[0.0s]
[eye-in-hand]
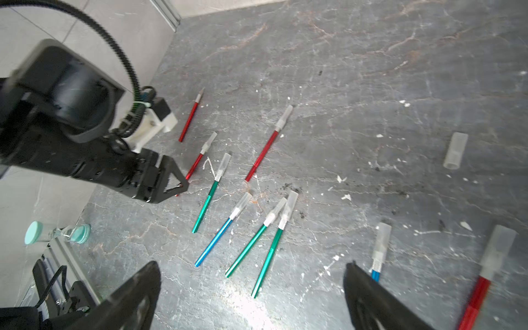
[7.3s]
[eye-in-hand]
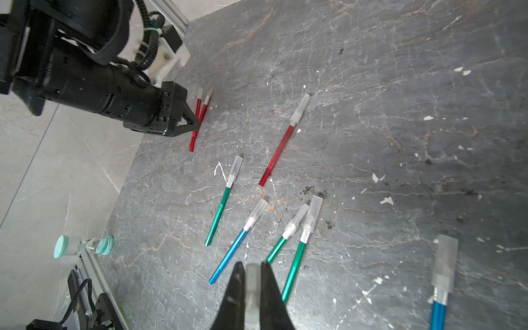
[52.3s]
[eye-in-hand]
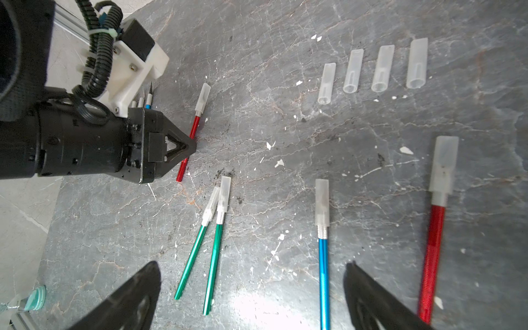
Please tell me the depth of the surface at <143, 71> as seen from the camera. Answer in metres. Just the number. 0.196
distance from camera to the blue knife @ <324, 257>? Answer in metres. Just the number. 0.163
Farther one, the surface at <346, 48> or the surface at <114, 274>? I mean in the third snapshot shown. surface at <114, 274>
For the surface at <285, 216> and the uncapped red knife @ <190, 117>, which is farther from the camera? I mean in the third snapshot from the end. uncapped red knife @ <190, 117>
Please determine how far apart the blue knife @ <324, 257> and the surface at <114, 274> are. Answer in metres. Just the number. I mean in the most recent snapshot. 0.338
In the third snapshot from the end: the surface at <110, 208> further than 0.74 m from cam No
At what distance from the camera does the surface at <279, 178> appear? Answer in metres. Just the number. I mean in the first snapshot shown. 0.293
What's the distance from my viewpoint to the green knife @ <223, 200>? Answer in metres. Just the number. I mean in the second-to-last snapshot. 0.303
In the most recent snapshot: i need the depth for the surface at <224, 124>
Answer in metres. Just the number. 0.255
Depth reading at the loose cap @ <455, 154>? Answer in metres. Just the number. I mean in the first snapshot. 0.208
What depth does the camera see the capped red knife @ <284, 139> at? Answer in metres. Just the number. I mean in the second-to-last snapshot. 0.270
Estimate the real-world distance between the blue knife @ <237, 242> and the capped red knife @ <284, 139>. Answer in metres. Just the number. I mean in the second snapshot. 0.154
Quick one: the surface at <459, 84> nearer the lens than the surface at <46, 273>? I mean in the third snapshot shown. Yes
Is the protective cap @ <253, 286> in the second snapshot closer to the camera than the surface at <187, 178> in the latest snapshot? Yes
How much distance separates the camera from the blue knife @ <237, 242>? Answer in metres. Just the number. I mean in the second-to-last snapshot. 0.265
